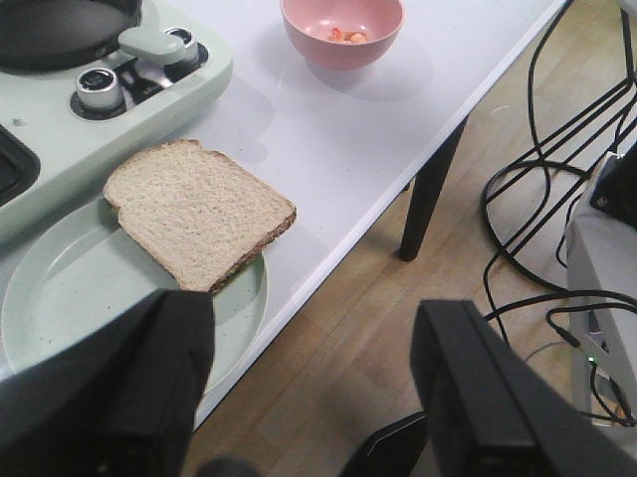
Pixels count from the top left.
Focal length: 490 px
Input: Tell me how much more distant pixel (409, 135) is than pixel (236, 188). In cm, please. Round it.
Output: 9
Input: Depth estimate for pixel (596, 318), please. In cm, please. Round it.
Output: 44
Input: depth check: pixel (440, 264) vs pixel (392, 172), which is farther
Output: pixel (440, 264)
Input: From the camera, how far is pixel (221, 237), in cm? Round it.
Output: 38
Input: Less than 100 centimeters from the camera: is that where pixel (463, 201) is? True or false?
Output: False
